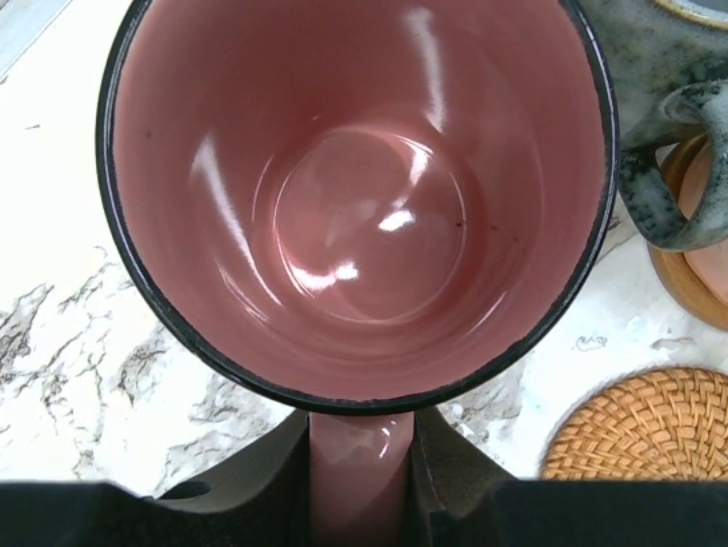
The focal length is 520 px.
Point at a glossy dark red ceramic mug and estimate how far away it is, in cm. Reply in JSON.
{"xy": [358, 194], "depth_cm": 12.0}
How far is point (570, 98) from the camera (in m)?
0.089
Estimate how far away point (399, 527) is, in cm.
10.2
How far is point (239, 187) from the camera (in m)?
0.108
